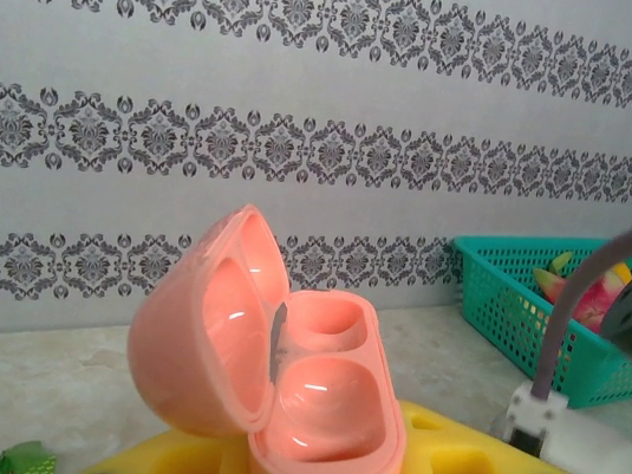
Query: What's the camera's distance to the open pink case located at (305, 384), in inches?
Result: 2.9 in
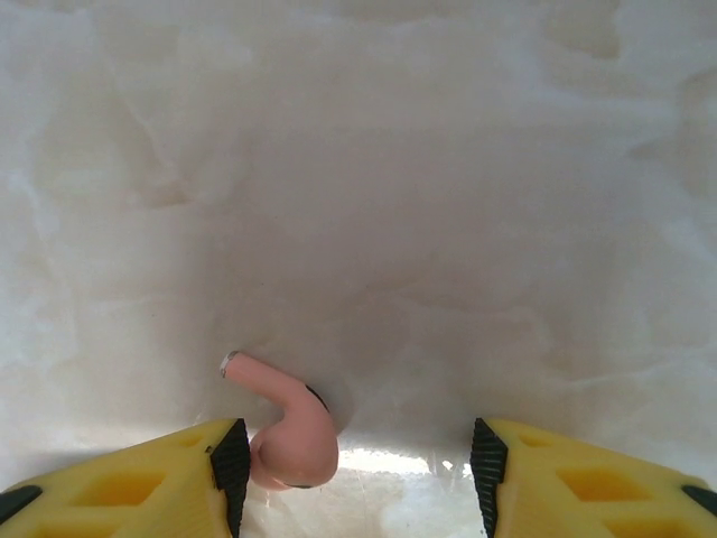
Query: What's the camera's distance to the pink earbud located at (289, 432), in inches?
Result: 3.6 in
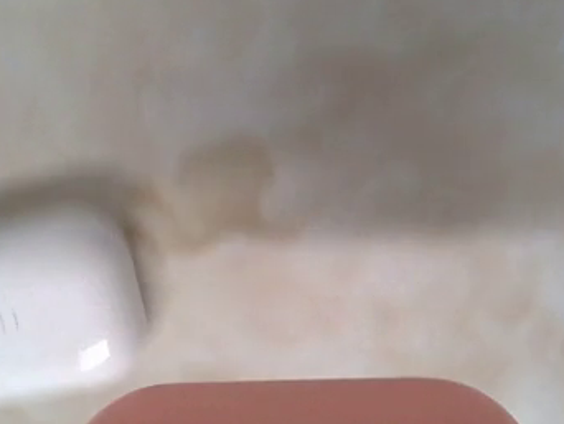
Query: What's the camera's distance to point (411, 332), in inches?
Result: 6.2 in
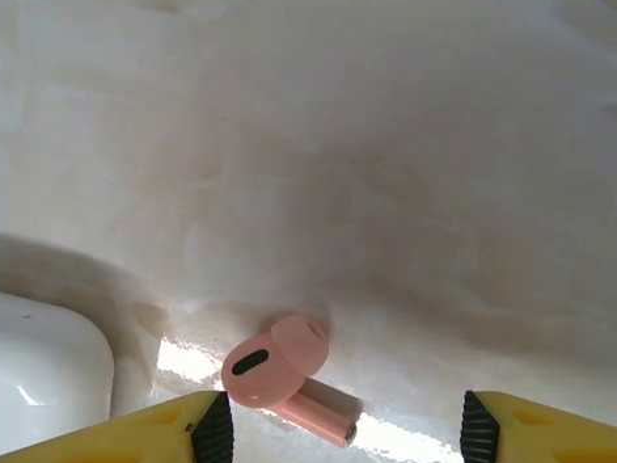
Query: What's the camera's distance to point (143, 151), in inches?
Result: 4.5 in
